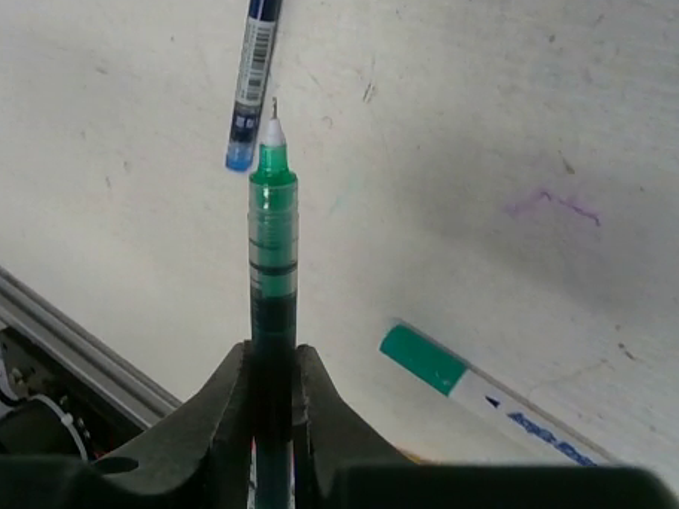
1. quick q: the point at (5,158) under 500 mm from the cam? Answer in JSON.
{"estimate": true}
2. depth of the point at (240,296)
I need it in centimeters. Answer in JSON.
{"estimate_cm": 26.8}
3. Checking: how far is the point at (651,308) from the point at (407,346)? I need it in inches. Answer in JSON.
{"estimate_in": 3.1}
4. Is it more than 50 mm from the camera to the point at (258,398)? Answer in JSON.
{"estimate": true}
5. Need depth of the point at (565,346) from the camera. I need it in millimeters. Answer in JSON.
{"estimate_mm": 185}
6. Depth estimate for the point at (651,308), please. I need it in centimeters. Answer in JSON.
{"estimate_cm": 16.7}
